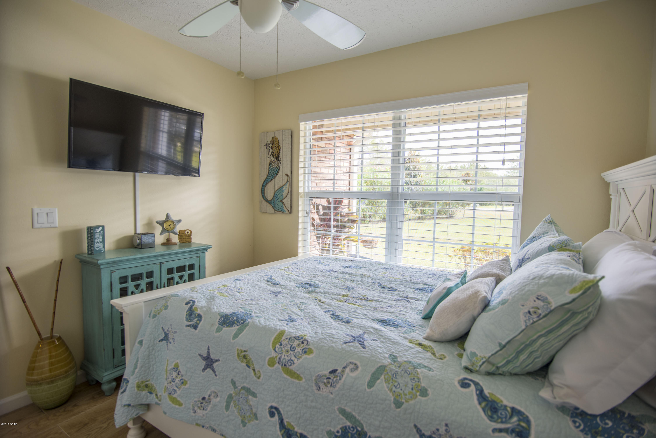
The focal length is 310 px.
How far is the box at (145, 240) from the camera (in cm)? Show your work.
Edge pixels: (132, 240), (155, 240)
Physical size ≈ 16.4 cm
Size in pixels = 155 - 132 = 23 px
Distance = focal length · physical size / size in pixels = 310 · 16.4 / 23 = 221.0 cm
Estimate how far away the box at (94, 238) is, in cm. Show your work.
Edge pixels: (95, 225), (95, 254)
Physical size ≈ 18.5 cm
Size in pixels = 254 - 225 = 29 px
Distance = focal length · physical size / size in pixels = 310 · 18.5 / 29 = 197.8 cm
